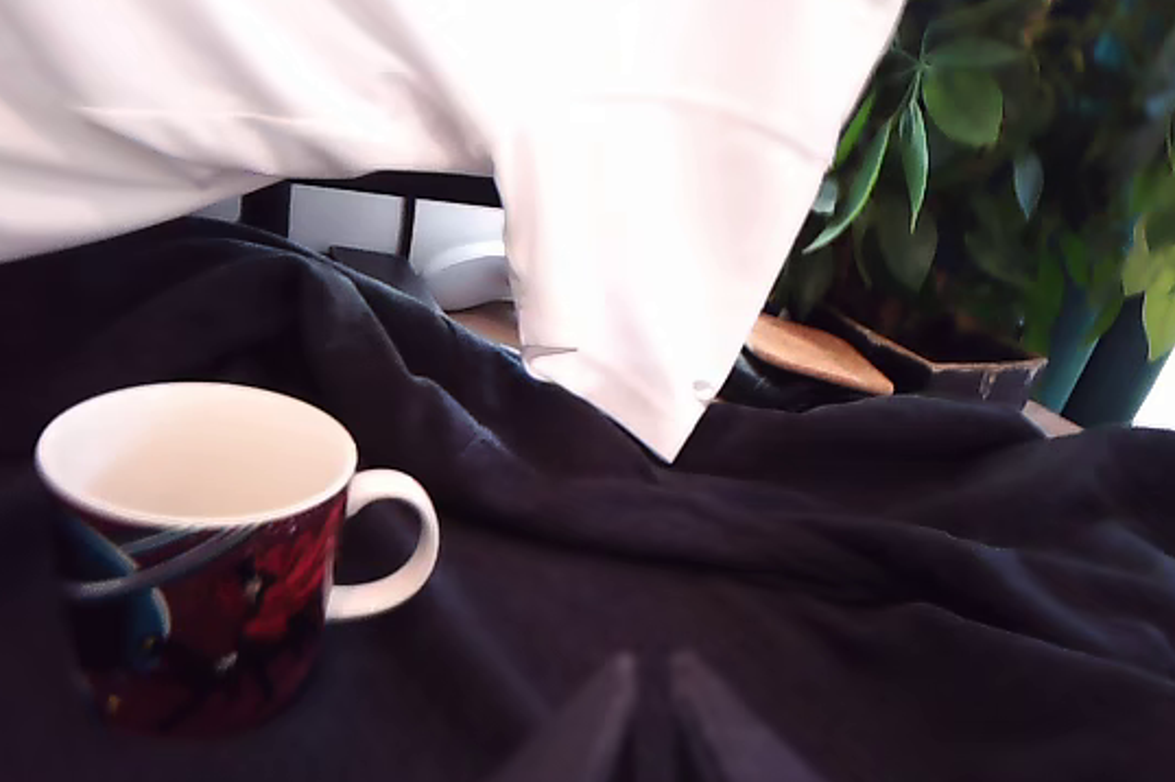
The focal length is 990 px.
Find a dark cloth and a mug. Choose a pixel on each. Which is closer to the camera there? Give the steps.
Dark cloth: at (990, 619), depth ≈ 39.3 cm
Mug: at (204, 494), depth ≈ 31.8 cm
Depths: 31.8 < 39.3
Closer: mug
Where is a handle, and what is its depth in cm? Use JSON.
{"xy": [350, 599], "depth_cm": 31.6}
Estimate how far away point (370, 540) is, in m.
0.383
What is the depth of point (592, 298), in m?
0.470
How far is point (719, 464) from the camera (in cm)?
51.7
